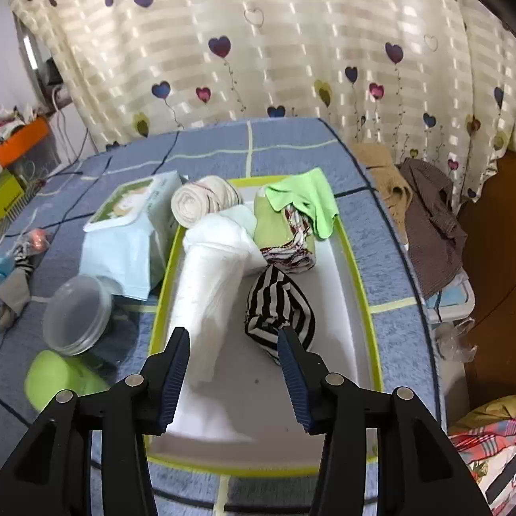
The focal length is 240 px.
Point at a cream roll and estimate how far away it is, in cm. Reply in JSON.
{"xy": [201, 200], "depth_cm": 21.8}
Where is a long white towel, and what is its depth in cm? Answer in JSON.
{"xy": [208, 278], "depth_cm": 16.7}
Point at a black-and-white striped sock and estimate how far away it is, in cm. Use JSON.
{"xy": [280, 310], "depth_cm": 17.1}
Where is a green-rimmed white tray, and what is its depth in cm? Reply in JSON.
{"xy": [356, 278], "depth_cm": 17.2}
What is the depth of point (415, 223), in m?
0.485
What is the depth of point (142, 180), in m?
0.262
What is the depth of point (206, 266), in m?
0.171
